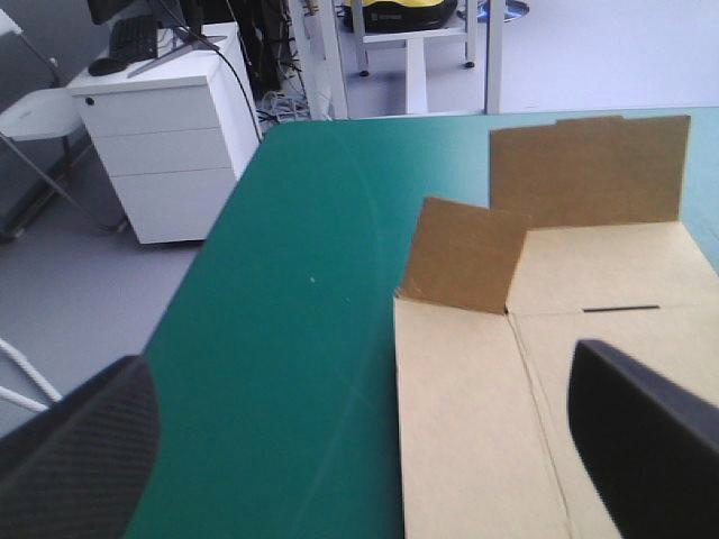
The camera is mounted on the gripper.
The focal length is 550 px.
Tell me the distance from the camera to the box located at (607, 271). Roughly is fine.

486 mm

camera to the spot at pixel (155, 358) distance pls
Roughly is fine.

472 mm

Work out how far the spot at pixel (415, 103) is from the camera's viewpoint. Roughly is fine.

2369 mm

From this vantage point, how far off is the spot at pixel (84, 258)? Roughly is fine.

1906 mm

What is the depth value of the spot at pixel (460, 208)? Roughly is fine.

404 mm

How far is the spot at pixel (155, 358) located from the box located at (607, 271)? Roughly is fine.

394 mm

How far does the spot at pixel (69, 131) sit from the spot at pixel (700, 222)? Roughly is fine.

1805 mm

